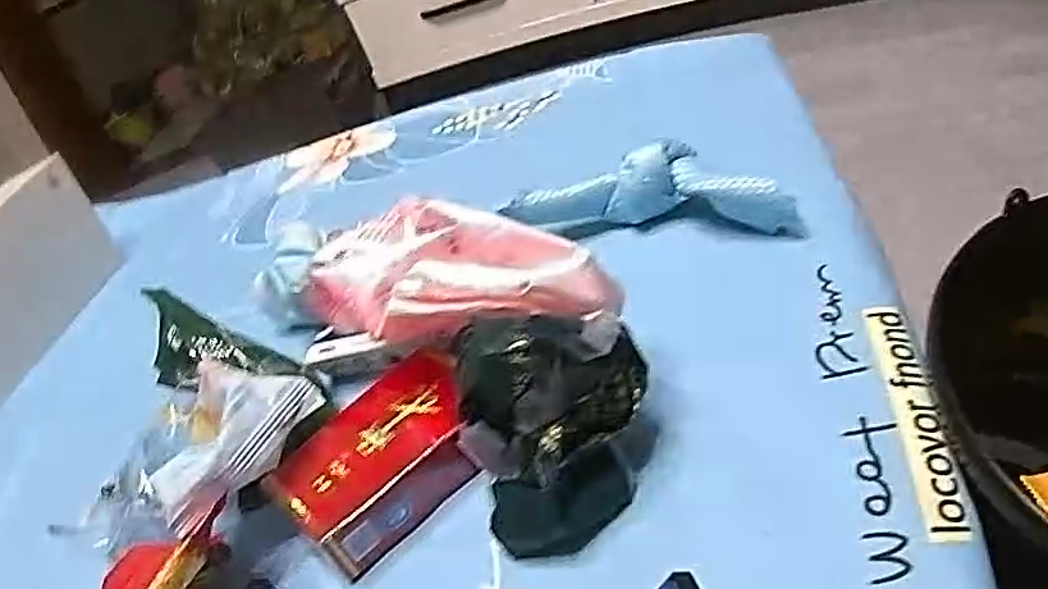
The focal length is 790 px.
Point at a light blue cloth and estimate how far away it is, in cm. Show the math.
Position in the image: (655, 177)
Edge pixels: (650, 221), (651, 144)
Size in pixels = sqrt((651 - 650)**2 + (221 - 144)**2) = 77 px
Real size ~ 3.7 cm
Distance = focal length * real size / size in pixels = 790 * 3.7 / 77 = 38.0 cm
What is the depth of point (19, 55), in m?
2.445
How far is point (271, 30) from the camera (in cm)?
195.5
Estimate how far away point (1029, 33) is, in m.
1.235
